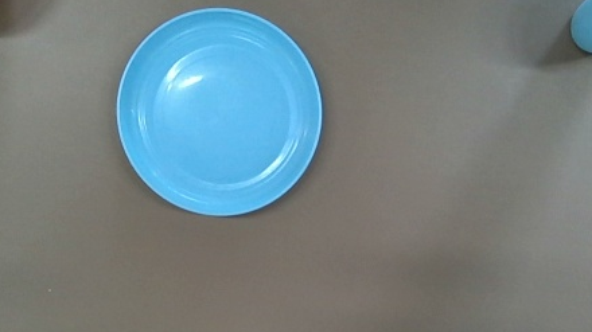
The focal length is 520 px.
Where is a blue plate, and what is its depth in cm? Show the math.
Pixel: (218, 94)
Endpoints: (219, 10), (219, 215)
Size in pixels = 215 - 10 = 205 px
Actual size: about 20.0 cm
Distance from the camera = focal length * actual size / size in pixels = 520 * 20.0 / 205 = 50.7 cm
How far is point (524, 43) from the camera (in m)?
0.523
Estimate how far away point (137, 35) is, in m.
0.515
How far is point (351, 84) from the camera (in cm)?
52.6
